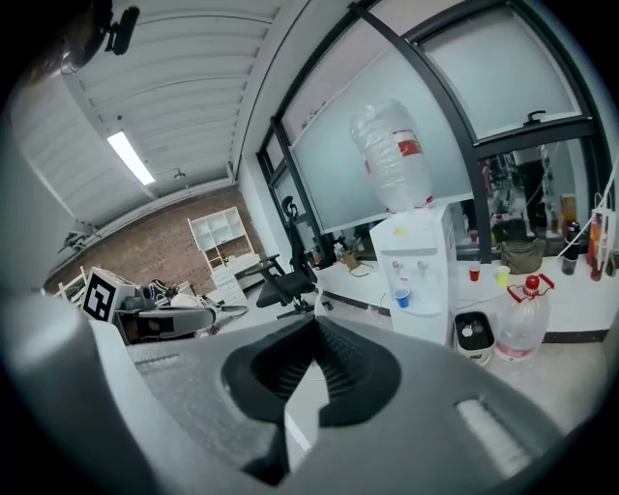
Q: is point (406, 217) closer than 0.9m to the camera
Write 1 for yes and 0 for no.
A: 1
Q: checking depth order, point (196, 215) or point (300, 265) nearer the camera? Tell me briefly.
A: Point (300, 265) is closer.
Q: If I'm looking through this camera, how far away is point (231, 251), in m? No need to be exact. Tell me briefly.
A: Roughly 3.1m.
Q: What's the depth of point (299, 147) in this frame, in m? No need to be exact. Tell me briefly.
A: 1.7m from the camera.
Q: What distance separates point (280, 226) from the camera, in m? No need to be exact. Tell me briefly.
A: Maybe 2.7m.
